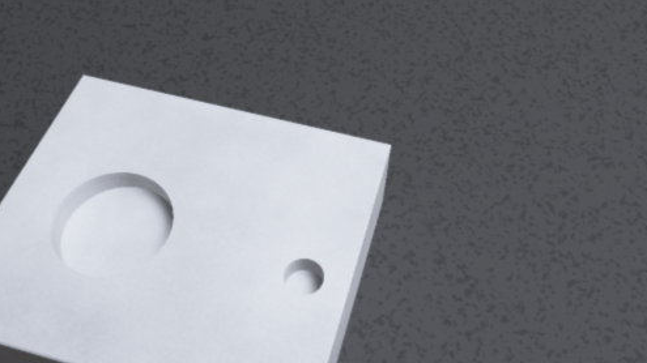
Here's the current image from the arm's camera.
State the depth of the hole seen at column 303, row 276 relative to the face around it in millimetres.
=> 8
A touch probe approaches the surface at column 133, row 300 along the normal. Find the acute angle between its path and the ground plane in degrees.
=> 90
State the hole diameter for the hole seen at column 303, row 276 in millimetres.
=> 12
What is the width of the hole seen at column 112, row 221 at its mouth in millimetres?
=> 36
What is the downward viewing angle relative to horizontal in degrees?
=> 56
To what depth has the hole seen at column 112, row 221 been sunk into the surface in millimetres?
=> 8
